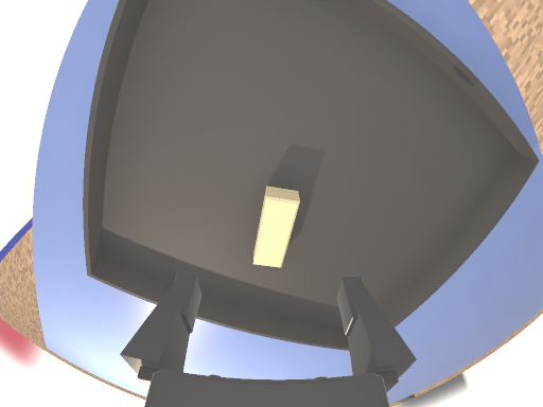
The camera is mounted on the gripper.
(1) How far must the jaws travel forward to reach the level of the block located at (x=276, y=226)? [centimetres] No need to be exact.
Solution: Looks like 5 cm.
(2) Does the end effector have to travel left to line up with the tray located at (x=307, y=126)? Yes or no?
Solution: no
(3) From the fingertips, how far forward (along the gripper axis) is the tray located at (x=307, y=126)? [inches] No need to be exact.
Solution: Something like 3 in.
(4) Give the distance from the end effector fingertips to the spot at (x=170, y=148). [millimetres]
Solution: 111 mm.
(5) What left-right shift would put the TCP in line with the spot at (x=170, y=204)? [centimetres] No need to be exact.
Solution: It comes to 8 cm left.
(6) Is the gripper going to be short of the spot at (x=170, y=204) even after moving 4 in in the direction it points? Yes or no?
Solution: no
